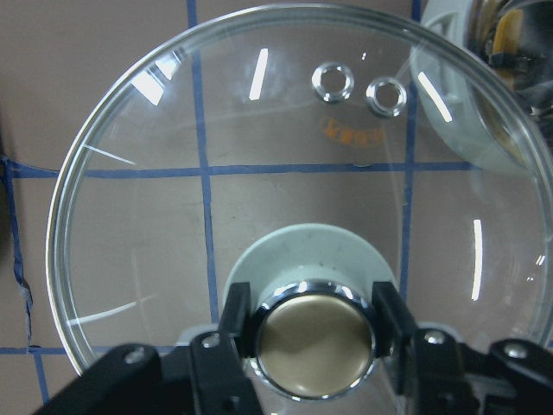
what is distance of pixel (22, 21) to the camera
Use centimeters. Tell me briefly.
In camera coordinates, pixel (22, 21) has a depth of 43.5 cm.
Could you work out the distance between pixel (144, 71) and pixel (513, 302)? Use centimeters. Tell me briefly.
The distance of pixel (144, 71) from pixel (513, 302) is about 51.7 cm.
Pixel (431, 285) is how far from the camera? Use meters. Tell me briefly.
Seen from the camera, pixel (431, 285) lies at a depth of 0.506 m.
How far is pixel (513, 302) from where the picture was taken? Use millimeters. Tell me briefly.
Pixel (513, 302) has a depth from the camera of 511 mm.
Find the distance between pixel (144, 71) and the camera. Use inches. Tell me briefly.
Pixel (144, 71) is at a depth of 7.2 in.
